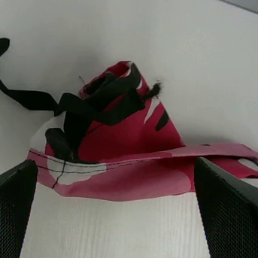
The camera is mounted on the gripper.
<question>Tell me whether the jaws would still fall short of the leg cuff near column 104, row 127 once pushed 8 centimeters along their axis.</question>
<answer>no</answer>
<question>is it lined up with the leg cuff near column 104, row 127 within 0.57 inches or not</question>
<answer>no</answer>
